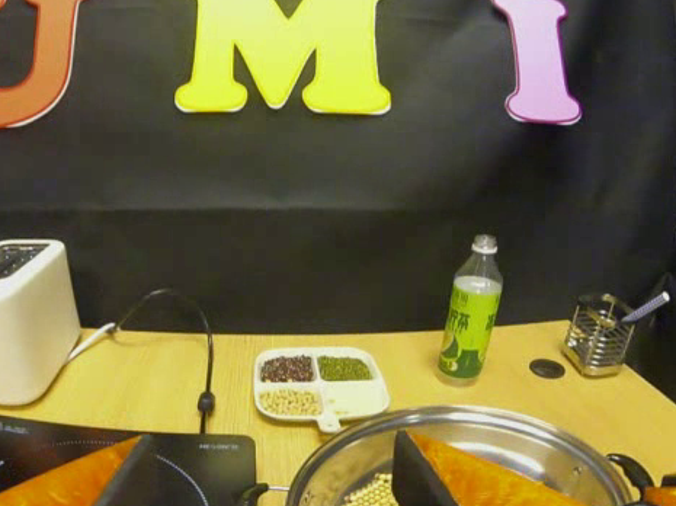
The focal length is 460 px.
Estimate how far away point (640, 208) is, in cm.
68.4
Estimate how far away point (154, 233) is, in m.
0.701
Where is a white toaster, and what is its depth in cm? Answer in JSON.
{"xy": [2, 297], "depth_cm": 38.7}
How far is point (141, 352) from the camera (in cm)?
56.7
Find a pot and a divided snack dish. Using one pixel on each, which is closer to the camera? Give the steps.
Pot: pixel (505, 438), depth ~ 32.7 cm
Divided snack dish: pixel (298, 372), depth ~ 49.7 cm
Compare the depths: 32.7 < 49.7
Closer: pot
